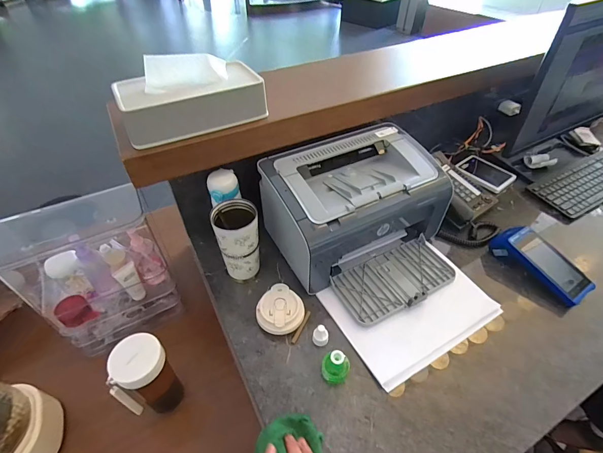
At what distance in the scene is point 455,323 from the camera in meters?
0.59

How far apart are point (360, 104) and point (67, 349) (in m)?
0.92

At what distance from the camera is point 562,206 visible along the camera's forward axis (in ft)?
2.66

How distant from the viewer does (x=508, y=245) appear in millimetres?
679

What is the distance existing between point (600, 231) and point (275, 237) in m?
0.79

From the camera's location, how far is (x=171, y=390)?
2.070 ft

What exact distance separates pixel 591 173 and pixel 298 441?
3.337 ft

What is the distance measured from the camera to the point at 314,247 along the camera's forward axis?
1.849 ft

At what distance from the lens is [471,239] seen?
751 millimetres

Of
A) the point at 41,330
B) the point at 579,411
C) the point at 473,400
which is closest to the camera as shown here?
the point at 473,400

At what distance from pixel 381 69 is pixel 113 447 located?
116.8cm

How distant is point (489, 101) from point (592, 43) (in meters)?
0.34

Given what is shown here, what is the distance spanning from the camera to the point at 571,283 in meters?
0.64

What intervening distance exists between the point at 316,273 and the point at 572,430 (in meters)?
1.14

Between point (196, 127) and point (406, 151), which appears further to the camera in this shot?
point (406, 151)

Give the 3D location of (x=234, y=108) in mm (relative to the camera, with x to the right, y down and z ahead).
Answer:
(-122, -215, 591)

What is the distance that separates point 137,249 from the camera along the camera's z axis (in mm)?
683

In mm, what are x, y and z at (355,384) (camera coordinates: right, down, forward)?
(89, 259, 532)

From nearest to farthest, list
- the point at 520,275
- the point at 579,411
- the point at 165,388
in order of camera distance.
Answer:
1. the point at 165,388
2. the point at 520,275
3. the point at 579,411

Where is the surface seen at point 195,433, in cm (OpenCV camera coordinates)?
(-20.5, 40.1, 62.9)

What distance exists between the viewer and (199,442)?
61.9cm

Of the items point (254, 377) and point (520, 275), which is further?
point (520, 275)

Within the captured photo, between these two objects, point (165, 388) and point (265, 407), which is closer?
point (265, 407)
